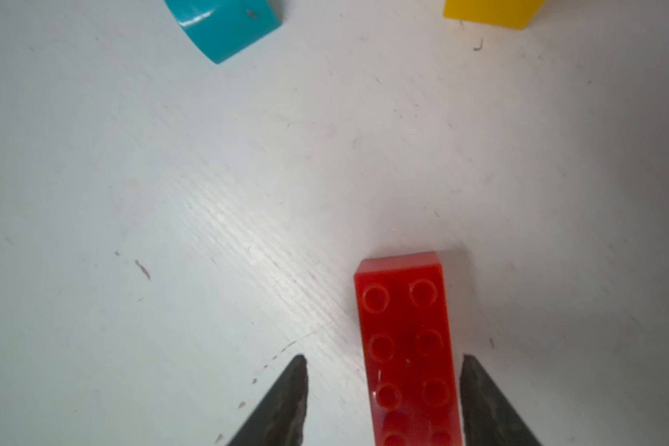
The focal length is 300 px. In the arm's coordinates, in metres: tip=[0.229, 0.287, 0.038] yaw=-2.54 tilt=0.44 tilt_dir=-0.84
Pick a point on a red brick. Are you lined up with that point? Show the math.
Red brick: at (406, 353)
Where the gripper would land: (380, 364)
Error right in the picture ≈ 0.009 m
Error up in the picture ≈ 0.003 m
Picture right, in the arm's axes = (cos(yaw), sin(yaw)) = (cos(-2.54), sin(-2.54)) = (-0.824, -0.566)
Picture up, in the arm's axes = (-sin(yaw), cos(yaw)) = (0.566, -0.824)
Move = error right · picture right + error up · picture up = 0.009 · (-0.824, -0.566) + 0.003 · (0.566, -0.824) = (-0.006, -0.008) m
Target = tip + move = (0.229, 0.287) + (-0.006, -0.008) = (0.223, 0.279) m
Distance to move = √((-0.006)² + (-0.008)²) = 0.010 m
Lined up (within 0.02 m)? 0.010 < 0.02, so yes
